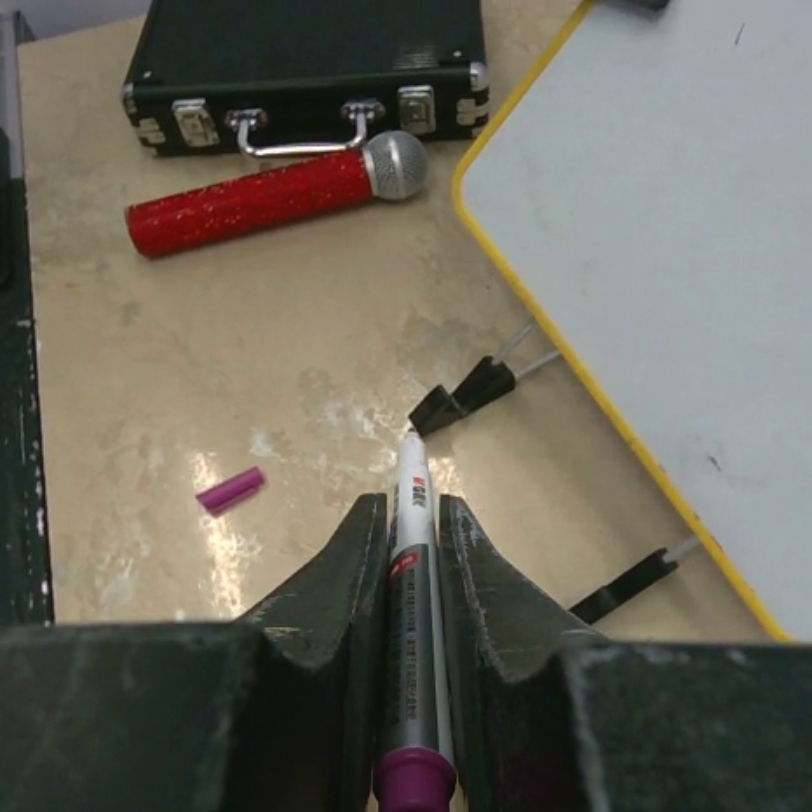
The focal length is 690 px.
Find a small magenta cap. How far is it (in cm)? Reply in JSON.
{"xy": [239, 487], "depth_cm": 42.6}
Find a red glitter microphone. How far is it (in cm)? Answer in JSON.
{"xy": [385, 169], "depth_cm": 51.2}
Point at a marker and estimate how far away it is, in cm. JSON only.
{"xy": [413, 776], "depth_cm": 8.5}
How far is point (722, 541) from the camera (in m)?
0.297
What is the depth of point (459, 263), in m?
0.512
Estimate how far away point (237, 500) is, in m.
0.427
